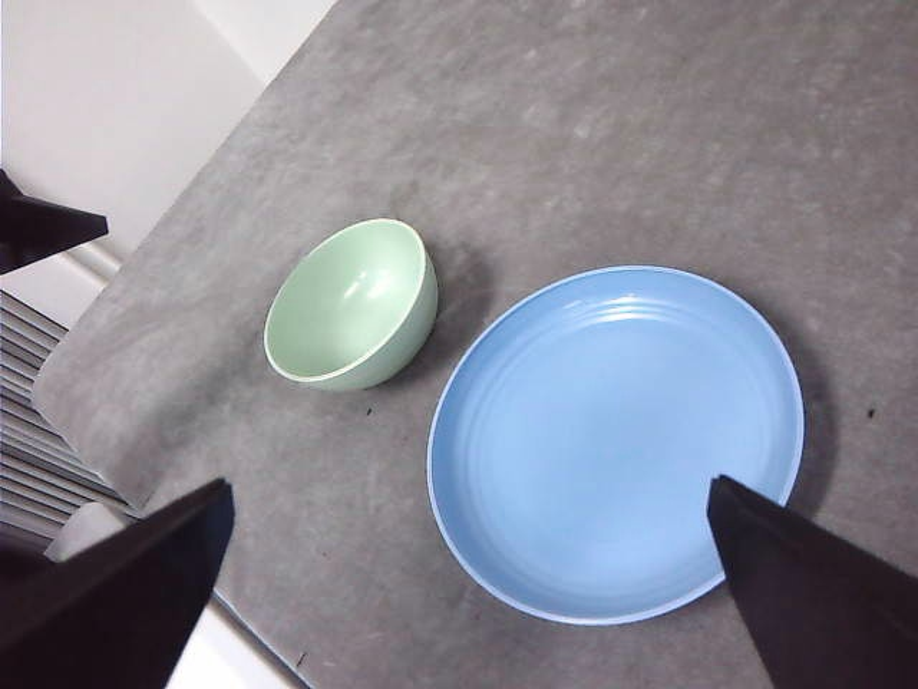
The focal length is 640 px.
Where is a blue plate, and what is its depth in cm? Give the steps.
Position in the image: (626, 386)
Endpoints: (491, 592), (733, 294)
Span in pixels = sqrt((733 - 491)^2 + (592 - 294)^2) = 384 px
Real span: about 19.5 cm
Distance from the camera = focal length * real span / span in pixels = 640 * 19.5 / 384 = 32.5 cm
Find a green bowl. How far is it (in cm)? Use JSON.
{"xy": [352, 315], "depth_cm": 52.2}
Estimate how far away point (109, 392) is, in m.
0.632
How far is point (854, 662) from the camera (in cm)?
8.3
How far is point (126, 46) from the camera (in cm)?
116.0
